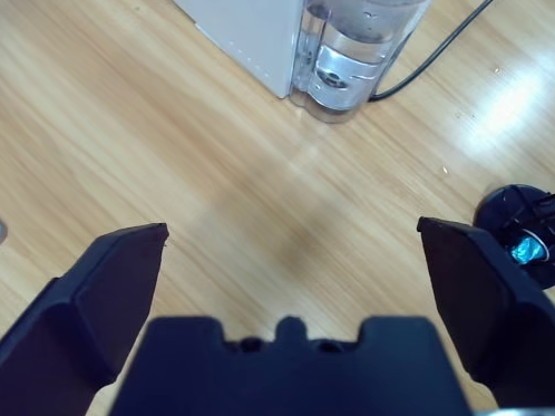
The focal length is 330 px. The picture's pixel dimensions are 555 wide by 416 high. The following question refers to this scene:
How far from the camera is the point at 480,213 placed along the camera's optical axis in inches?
13.09

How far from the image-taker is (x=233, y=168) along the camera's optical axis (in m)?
0.33

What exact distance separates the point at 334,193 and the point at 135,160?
0.20 meters

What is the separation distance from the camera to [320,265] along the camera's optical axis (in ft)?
1.02

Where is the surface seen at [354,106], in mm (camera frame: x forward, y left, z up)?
(335, -76, 99)

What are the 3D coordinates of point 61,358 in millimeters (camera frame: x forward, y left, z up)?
(71, 47, -33)

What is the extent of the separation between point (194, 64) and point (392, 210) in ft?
0.83

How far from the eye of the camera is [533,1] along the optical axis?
0.43 m

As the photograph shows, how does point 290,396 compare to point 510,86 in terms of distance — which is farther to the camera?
point 510,86

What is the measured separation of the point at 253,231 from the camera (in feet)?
1.04

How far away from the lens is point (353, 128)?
35.7cm

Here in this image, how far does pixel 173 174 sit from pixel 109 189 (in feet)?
0.19

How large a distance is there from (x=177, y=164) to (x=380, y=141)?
20.9 cm

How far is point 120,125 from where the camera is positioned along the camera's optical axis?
33.8cm

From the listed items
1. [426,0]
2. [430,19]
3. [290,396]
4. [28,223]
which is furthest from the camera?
[430,19]

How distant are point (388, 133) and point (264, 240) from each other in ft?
0.58

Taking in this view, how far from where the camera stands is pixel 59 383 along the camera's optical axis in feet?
0.23

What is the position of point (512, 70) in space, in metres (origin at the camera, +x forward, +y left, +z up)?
(0.393, -0.276, 0.161)

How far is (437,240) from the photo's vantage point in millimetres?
102

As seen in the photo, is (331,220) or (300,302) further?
(331,220)

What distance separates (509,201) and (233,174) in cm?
28.3

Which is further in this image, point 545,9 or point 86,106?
point 545,9

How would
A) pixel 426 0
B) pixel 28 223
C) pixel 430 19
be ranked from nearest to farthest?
pixel 426 0
pixel 28 223
pixel 430 19
